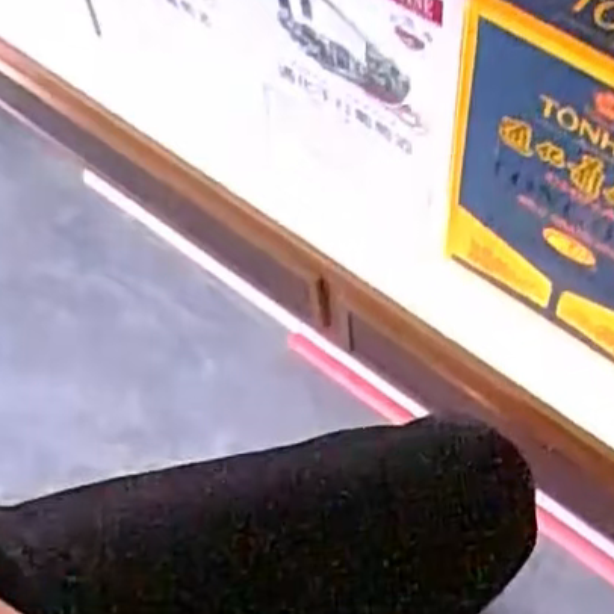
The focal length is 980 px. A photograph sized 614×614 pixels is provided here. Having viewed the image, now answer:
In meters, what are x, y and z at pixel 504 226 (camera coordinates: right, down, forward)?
(0.169, -0.069, 0.824)

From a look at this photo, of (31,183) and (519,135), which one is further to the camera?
(31,183)

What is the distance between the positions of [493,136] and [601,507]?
15.03 inches

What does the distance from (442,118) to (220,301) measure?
439 mm

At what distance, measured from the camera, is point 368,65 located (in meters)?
0.800

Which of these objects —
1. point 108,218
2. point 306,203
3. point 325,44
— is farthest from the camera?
point 108,218

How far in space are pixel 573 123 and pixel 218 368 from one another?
61.0 centimetres

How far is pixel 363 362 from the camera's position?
3.461 ft

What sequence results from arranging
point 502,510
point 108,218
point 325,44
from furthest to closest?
point 108,218
point 325,44
point 502,510

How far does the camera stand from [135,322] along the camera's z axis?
1208 millimetres

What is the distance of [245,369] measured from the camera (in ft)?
3.791

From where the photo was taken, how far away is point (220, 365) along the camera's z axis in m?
1.166

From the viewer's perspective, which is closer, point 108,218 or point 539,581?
point 539,581

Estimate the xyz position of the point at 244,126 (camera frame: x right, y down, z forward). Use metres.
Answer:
(-0.064, -0.186, 1.005)

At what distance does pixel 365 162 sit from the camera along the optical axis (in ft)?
2.974

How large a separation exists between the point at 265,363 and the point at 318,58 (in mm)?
418

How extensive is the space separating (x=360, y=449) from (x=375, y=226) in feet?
1.323

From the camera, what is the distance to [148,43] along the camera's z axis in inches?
40.27

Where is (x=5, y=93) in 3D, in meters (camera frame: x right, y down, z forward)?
(-0.357, -0.256, 1.189)

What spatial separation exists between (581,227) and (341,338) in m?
0.373

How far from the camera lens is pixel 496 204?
811 millimetres

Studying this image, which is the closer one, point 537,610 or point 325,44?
point 325,44

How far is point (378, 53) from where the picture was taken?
77.3 centimetres
